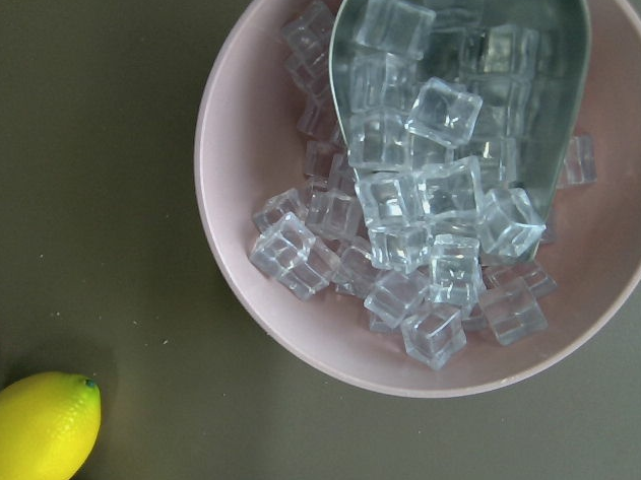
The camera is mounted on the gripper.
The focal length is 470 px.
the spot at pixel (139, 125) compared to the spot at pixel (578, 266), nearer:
The spot at pixel (578, 266)
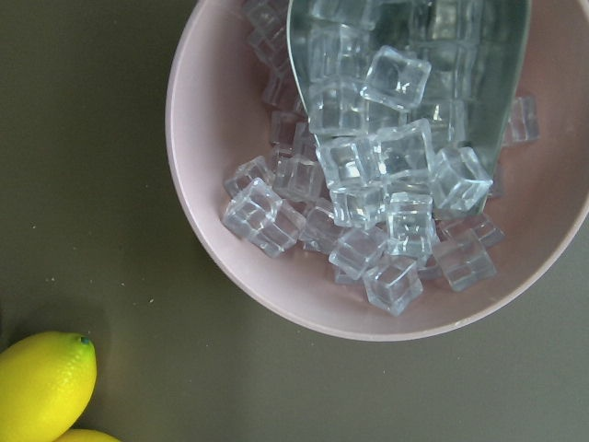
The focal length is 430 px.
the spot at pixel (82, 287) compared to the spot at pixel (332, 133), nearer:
The spot at pixel (332, 133)
